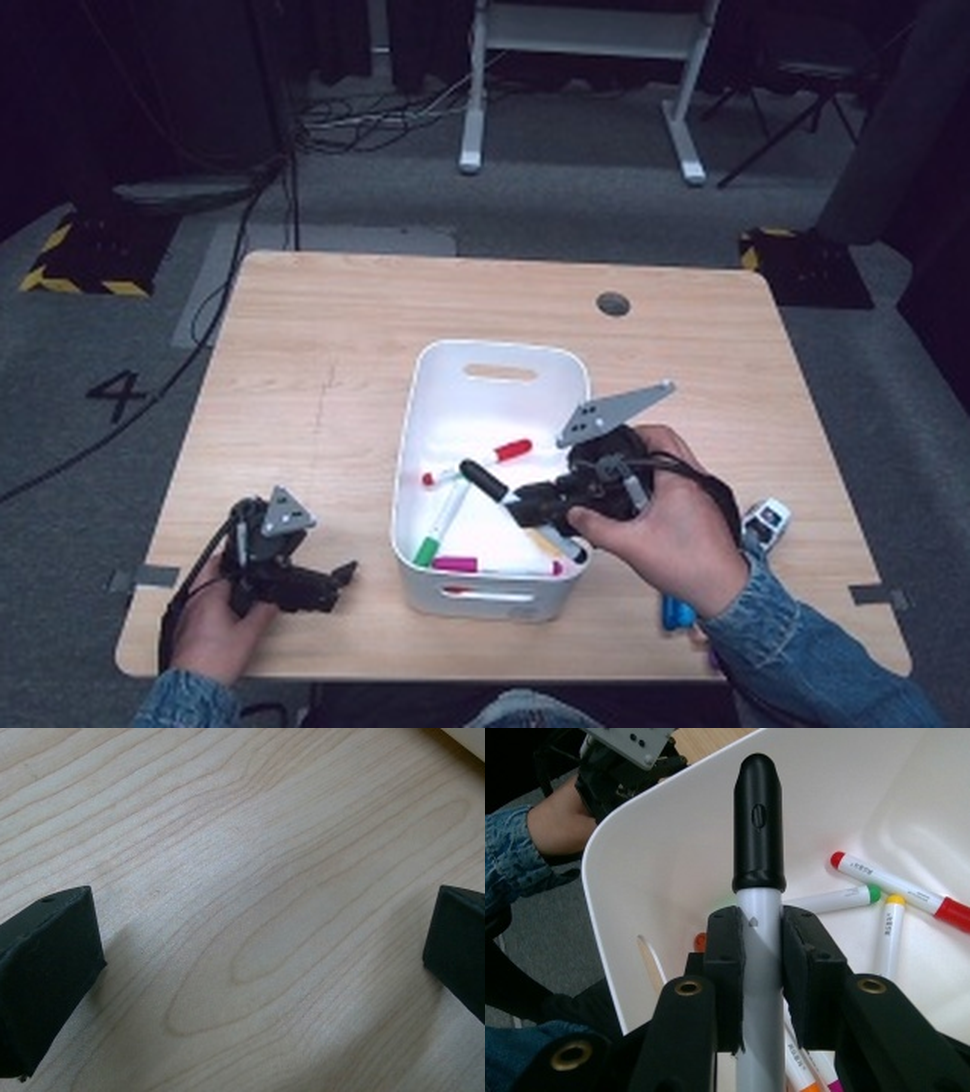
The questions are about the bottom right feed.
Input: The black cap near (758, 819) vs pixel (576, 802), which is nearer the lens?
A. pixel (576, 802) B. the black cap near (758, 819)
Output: B.
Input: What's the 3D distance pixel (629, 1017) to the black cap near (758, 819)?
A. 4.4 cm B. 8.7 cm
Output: B.
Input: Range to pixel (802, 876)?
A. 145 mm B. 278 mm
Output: B.
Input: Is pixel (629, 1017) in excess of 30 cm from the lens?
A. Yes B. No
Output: B.
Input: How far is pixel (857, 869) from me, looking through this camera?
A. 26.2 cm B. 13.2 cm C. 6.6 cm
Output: A.
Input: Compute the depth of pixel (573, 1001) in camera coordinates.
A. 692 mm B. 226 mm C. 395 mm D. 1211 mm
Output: C.
